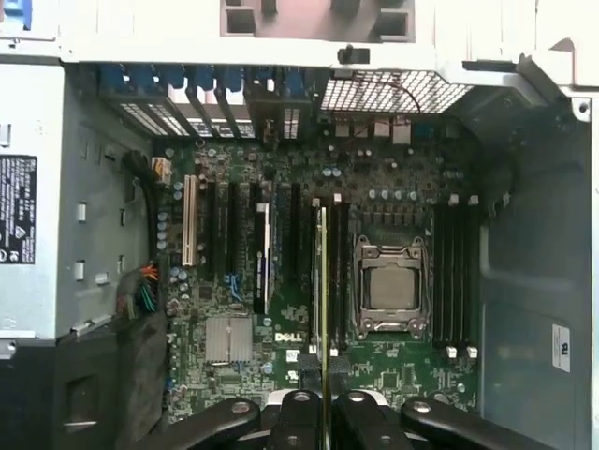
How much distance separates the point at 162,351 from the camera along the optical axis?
326 millimetres

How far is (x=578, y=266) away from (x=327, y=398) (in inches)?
8.18

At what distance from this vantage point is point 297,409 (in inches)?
4.24

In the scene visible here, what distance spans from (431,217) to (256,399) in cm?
25.0

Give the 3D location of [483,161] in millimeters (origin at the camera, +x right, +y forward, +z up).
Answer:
(184, 366, 68)

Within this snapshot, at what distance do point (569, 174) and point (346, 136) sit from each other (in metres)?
0.186

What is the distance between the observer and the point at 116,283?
11.65 inches

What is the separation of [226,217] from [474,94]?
24.1cm

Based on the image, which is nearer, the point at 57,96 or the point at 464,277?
the point at 57,96

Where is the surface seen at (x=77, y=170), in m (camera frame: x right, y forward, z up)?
(-0.142, 0.236, 0.039)

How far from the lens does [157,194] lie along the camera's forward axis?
14.15 inches

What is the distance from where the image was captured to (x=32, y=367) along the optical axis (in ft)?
0.697

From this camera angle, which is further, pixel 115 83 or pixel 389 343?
pixel 389 343

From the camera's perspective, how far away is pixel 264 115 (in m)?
0.291

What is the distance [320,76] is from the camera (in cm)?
24.8

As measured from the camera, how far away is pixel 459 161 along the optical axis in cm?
37.5

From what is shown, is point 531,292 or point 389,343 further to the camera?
point 389,343

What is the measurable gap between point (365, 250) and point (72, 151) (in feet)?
0.840

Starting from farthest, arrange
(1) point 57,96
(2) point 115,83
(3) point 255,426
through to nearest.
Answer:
(2) point 115,83 → (1) point 57,96 → (3) point 255,426

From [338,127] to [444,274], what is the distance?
0.587 ft

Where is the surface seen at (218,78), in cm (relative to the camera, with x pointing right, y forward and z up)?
(-5.3, 24.6, 10.1)

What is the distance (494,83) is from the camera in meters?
0.240

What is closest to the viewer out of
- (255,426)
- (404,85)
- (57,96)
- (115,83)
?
(255,426)
